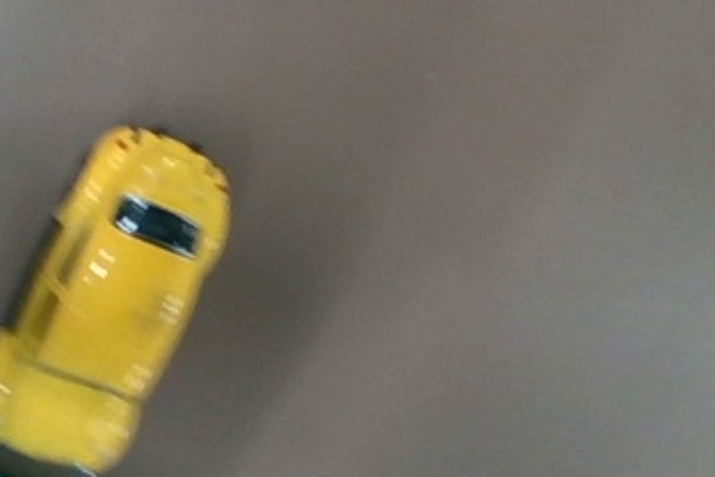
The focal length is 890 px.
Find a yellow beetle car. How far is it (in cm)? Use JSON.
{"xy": [87, 334], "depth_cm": 23.8}
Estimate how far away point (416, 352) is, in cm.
30.2
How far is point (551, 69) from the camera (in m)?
0.288
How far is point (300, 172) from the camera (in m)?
0.275
